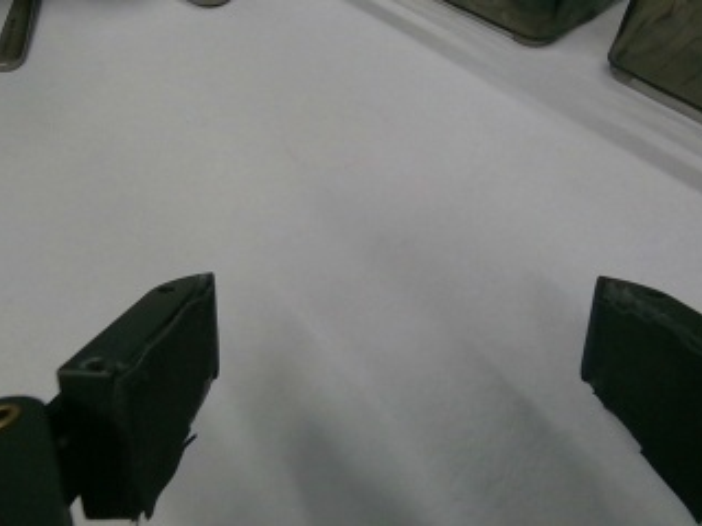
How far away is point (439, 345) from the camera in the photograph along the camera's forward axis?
0.123 metres

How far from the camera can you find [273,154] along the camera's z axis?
172 mm

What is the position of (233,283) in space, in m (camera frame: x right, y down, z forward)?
(-0.034, 0.006, 0.140)

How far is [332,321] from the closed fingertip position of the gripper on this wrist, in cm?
2.5

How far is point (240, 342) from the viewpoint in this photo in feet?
0.422

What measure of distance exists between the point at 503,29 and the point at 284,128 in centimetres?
10.8

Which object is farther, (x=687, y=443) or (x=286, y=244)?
(x=286, y=244)

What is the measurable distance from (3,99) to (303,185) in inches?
5.87

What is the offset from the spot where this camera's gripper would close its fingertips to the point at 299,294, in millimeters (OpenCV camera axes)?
(-24, 2, 24)

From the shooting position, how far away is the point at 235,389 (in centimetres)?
12.1

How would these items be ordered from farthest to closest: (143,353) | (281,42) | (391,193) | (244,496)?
(281,42), (391,193), (244,496), (143,353)

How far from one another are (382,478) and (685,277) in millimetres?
98

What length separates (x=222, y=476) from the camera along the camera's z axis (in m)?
0.109

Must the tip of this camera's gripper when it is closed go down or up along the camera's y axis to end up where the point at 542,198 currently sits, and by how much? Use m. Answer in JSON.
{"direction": "up", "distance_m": 0.027}

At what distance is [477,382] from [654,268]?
0.062 metres

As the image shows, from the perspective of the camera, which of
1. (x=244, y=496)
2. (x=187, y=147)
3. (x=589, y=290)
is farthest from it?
(x=187, y=147)

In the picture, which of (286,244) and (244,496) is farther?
(286,244)

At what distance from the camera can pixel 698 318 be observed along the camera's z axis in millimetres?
71

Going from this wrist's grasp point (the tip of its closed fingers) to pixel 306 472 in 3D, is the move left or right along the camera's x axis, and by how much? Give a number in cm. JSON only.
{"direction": "left", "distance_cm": 1.9}

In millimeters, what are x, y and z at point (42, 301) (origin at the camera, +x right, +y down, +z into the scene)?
(-92, 11, 142)

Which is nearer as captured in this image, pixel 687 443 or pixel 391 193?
pixel 687 443

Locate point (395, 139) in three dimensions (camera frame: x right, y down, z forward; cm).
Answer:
(1.6, -4.5, 17.1)

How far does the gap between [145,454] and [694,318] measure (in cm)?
8.2

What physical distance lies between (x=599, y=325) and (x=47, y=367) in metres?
0.136

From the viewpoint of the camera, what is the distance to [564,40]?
0.199m

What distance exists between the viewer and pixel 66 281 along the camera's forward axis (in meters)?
0.145

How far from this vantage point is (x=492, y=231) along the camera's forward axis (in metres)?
0.144
